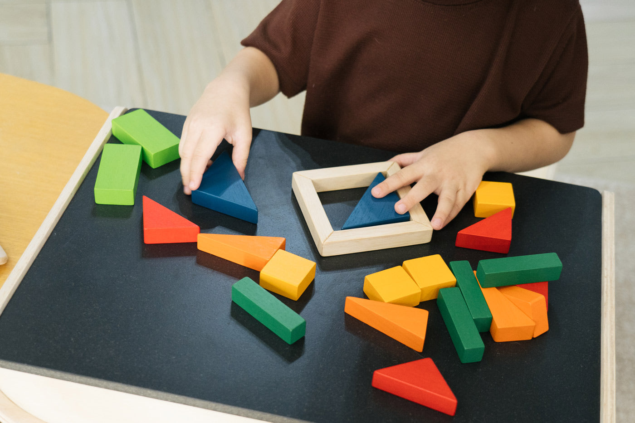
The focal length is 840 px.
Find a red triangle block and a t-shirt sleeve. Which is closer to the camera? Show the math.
Red triangle block: pixel (417, 384), depth ≈ 56.6 cm
T-shirt sleeve: pixel (563, 82), depth ≈ 81.7 cm
Depths: 56.6 < 81.7
Answer: red triangle block
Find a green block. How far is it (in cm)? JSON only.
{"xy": [519, 270], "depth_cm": 63.0}
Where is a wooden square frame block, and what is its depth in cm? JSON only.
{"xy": [356, 235], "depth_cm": 65.4}
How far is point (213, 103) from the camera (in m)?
0.746
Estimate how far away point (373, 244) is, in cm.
66.2
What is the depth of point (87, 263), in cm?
62.9
